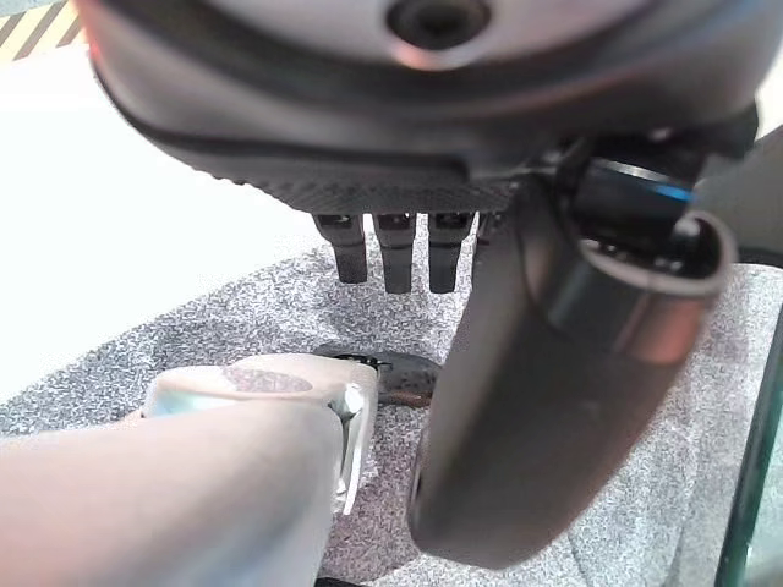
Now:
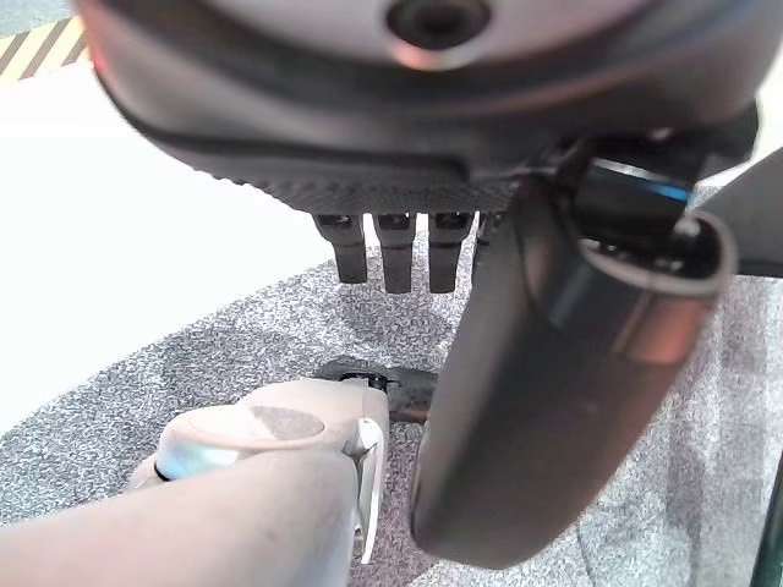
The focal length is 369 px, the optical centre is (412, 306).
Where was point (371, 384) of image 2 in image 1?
[362, 362]
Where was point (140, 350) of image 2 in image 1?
[130, 330]
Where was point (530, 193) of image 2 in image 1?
on the gripper
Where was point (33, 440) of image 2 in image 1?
[20, 419]
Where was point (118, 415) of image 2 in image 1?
[107, 394]
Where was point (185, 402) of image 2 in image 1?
hidden
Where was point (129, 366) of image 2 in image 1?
[119, 346]
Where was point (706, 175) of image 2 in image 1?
on the gripper
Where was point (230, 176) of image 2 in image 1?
on the gripper
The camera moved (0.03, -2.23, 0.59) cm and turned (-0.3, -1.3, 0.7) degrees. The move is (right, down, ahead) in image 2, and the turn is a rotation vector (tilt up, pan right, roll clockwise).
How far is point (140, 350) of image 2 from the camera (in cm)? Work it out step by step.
Match in image 1: (130, 330)
Lens distortion: small
Corrected for the turn = (130, 330) rotated by (0.3, 1.3, -0.7) degrees = (143, 331)
Shift in y = 331 - 350 = -19 px
Pixels from centre = 331 - 306 = 25 px
Depth = (focal length * move down - pixels from centre * move ahead) / shift = (369 * (-2.23) - 25 * 0.59) / (-19) = (-822.87 - 14.75) / (-19) = -837.62 / (-19) = 44.1 cm
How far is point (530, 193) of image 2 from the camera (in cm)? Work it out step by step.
Match in image 1: it moves with the camera, so can't triangulate
Depth by eye ~ 5.7 cm
